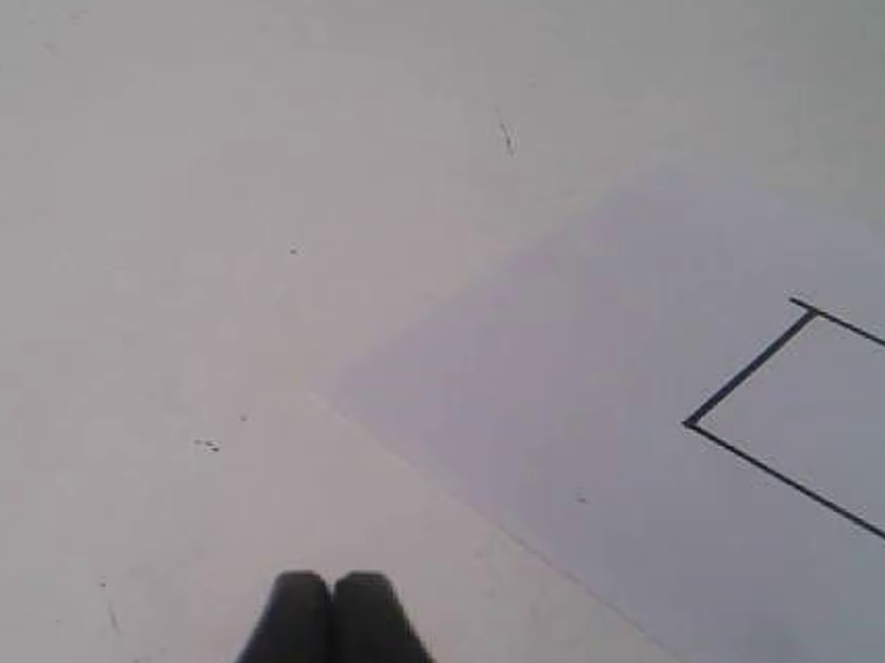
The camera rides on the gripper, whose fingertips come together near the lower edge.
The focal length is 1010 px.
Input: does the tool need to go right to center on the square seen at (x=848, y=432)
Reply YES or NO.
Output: YES
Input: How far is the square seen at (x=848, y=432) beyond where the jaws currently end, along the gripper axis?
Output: It's 19 centimetres.
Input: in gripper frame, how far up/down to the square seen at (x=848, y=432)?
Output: You'd move 6 centimetres down.
